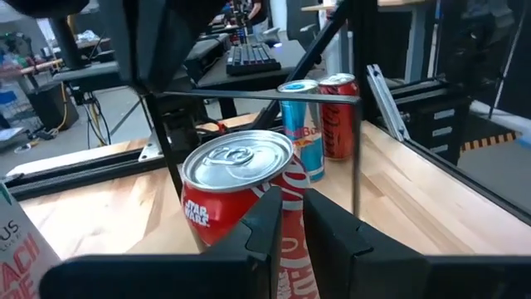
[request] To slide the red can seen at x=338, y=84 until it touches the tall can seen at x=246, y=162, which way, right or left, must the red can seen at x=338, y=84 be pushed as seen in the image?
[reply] Left
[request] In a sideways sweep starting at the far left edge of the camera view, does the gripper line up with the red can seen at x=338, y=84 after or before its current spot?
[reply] After
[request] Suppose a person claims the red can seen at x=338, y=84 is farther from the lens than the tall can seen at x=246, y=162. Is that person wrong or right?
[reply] Right
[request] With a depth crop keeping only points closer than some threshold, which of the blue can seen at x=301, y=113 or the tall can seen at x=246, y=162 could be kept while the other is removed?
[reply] The tall can
